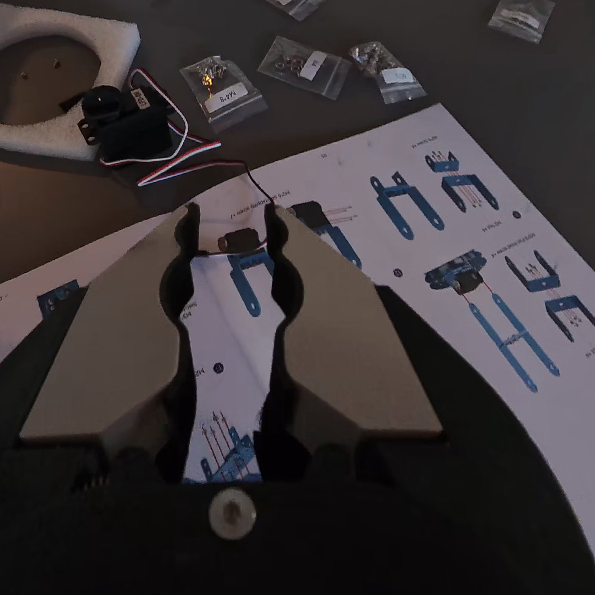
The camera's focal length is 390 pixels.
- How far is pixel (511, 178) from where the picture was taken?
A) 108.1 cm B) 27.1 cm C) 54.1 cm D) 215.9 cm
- B)
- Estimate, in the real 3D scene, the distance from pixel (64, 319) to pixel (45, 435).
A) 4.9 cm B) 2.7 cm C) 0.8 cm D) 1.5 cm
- B)
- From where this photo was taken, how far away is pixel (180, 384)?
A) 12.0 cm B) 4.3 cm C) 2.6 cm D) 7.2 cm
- D)
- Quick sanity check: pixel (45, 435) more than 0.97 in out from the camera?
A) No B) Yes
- B)
